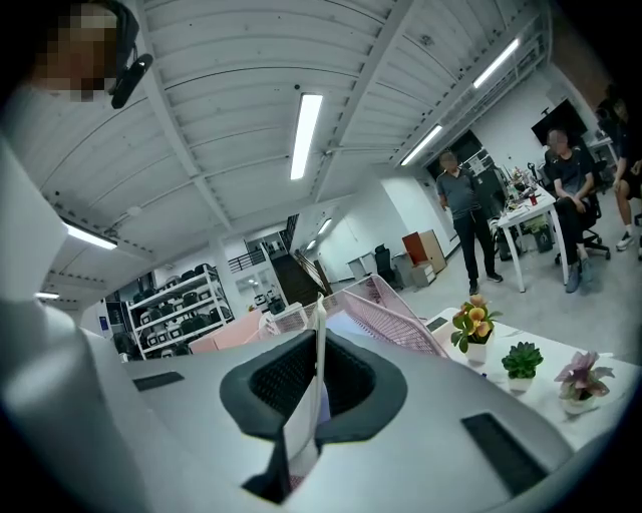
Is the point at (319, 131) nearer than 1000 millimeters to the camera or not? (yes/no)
no
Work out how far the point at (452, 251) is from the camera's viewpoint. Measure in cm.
321.2 centimeters
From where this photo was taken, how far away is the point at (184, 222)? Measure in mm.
2190 millimeters
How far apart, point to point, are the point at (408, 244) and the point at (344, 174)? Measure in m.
2.105 meters
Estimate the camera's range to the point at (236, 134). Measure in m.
1.349 meters
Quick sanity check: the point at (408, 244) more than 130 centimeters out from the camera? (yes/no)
yes
